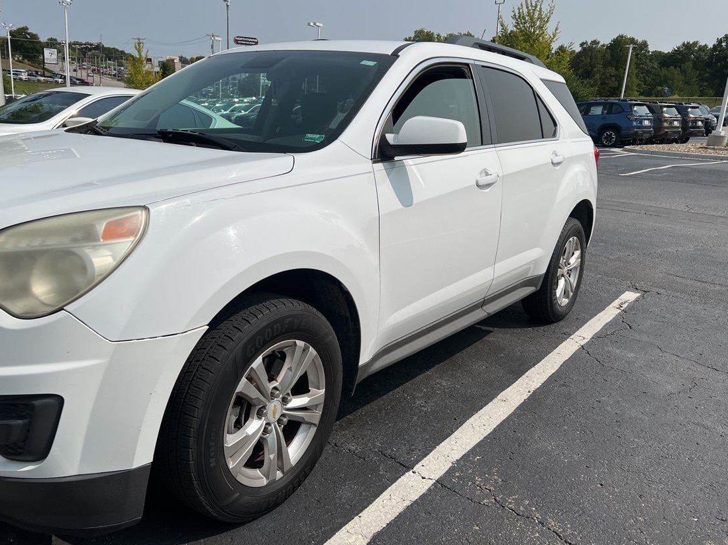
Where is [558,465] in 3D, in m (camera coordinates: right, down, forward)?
(0.85, 0.85, 2.98)

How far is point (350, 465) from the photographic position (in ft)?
9.47

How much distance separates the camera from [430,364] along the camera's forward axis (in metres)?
4.05

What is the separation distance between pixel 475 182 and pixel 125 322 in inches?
79.6

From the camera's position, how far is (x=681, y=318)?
17.1 feet

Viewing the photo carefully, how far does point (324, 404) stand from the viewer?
263cm

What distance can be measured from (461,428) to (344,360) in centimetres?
80

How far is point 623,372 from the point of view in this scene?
4098mm

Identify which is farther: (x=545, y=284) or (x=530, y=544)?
(x=545, y=284)

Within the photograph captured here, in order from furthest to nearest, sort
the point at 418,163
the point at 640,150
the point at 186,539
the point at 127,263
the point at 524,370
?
the point at 640,150 > the point at 524,370 > the point at 418,163 > the point at 186,539 > the point at 127,263

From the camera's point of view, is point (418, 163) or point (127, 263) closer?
point (127, 263)

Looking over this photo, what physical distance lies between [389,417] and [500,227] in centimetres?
117

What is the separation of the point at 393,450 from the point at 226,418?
1.06 m

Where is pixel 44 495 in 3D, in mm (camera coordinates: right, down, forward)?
(-897, 626, 1878)

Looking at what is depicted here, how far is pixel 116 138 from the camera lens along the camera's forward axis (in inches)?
117

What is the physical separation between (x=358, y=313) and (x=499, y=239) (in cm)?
128

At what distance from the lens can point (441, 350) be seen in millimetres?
4300

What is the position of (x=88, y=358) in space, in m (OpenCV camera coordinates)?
(-0.75, 0.23, 1.83)

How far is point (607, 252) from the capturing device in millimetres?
7414

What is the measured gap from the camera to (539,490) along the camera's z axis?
109 inches

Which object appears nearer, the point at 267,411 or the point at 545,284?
the point at 267,411

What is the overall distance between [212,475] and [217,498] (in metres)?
0.11

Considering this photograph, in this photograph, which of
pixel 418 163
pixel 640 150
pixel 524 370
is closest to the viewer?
pixel 418 163
